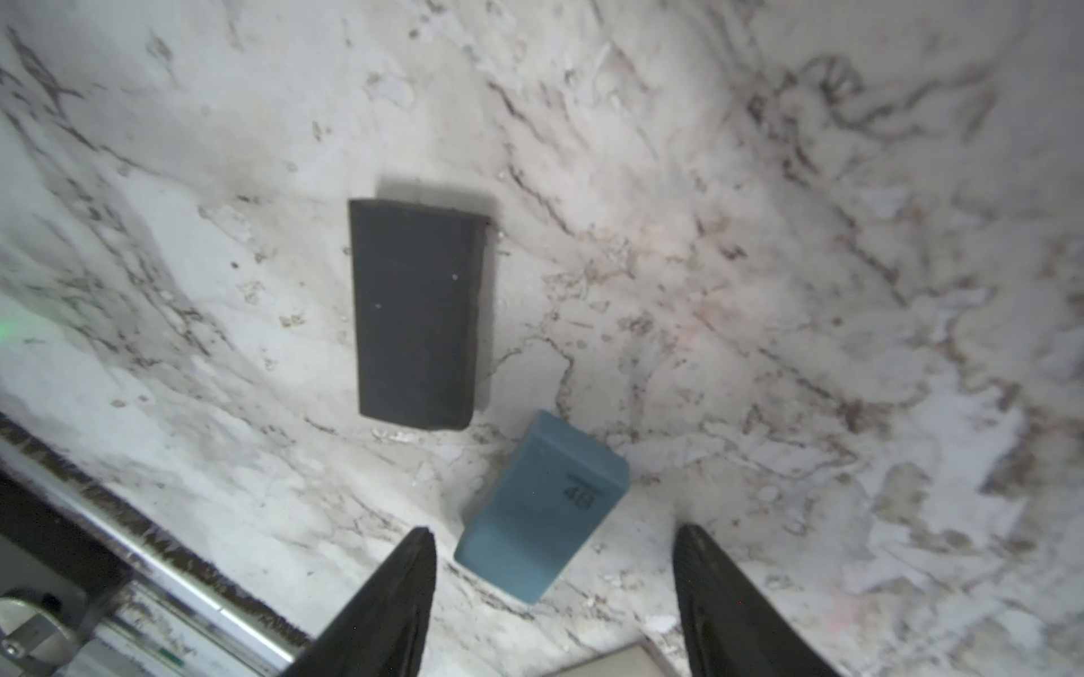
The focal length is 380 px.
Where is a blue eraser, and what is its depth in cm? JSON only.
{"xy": [562, 485], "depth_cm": 8.4}
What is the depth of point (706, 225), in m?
0.073
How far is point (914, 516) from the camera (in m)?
0.086
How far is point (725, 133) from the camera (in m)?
0.067
